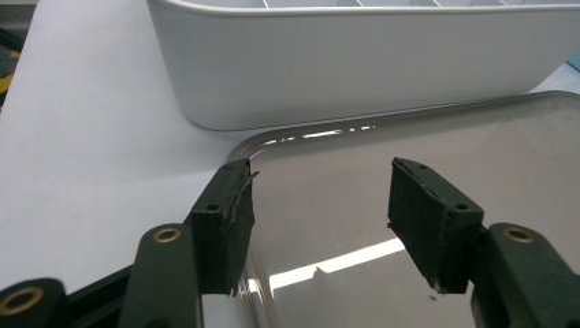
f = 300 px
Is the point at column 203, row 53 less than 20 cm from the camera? yep
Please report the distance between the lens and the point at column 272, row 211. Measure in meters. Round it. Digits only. 0.15
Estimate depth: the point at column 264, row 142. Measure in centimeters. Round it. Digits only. 18
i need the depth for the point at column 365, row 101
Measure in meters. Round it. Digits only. 0.19
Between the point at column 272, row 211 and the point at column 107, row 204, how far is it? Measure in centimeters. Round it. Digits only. 8
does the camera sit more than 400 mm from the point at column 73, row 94 nope
